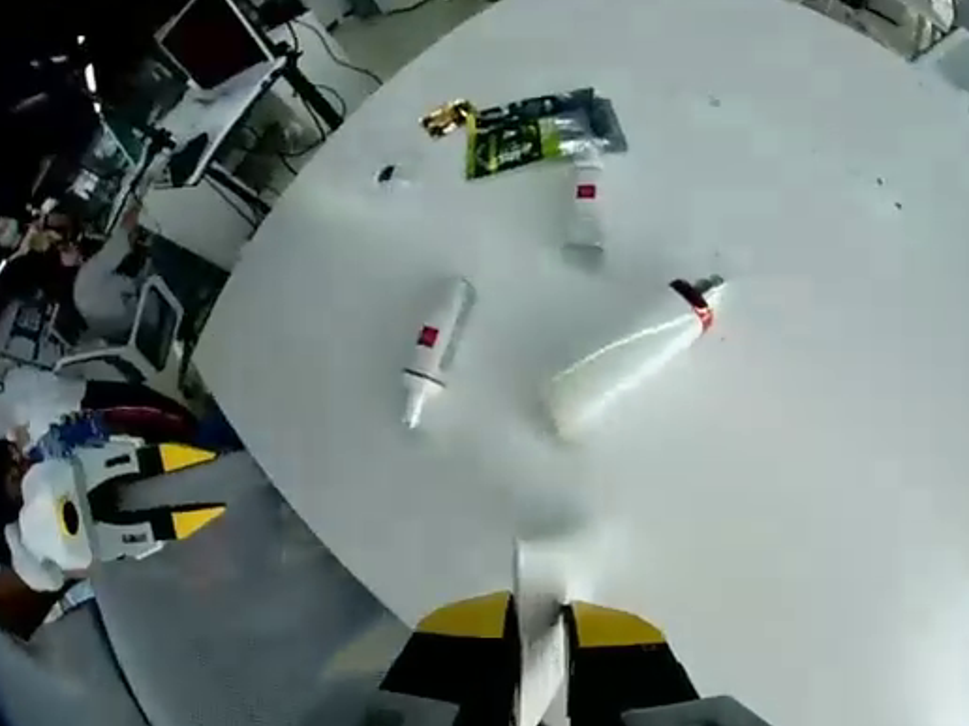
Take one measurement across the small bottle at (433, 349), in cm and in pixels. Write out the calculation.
True span ≈ 11.8 cm
Edge pixels: (407, 425), (459, 278)
Apparent span = √((459 − 407)² + (425 − 278)²) = 156 px
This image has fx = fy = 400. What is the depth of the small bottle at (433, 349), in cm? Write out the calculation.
Depth = focal length × true span ÷ apparent span = 400 × 11.8 ÷ 156 = 30.3 cm
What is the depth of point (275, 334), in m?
0.36
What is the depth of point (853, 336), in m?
0.24
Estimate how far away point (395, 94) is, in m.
0.41
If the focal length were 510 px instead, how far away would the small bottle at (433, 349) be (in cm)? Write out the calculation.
Depth = focal length × true span ÷ apparent span = 510 × 11.8 ÷ 156 = 38.6 cm
